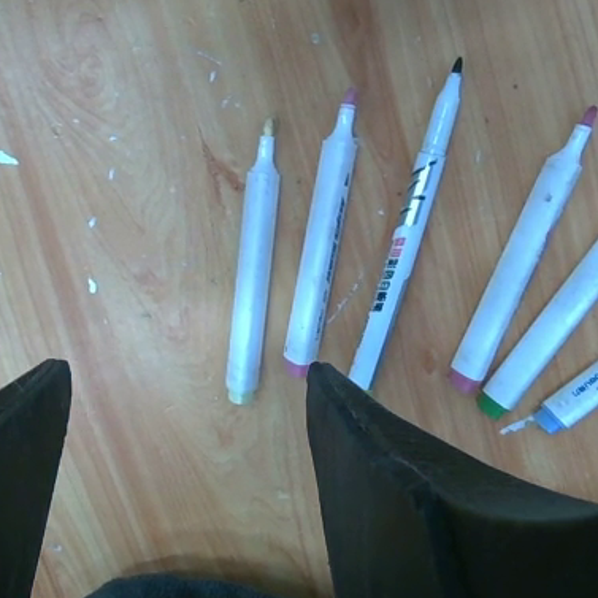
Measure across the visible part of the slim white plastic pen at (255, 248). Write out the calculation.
Actual size ≈ 11.1 cm
Endpoints: (240, 404), (269, 120)
Apparent size = √((269 - 240)² + (404 - 120)²) = 285 px
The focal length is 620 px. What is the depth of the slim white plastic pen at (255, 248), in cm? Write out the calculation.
Depth = focal length · actual size / apparent size = 620 · 11.1 / 285 = 24.1 cm
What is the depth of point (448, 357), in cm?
24.6
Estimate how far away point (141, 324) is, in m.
0.259
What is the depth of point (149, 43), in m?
0.234
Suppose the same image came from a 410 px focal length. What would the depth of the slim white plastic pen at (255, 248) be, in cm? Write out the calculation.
Depth = focal length · actual size / apparent size = 410 · 11.1 / 285 = 16.0 cm
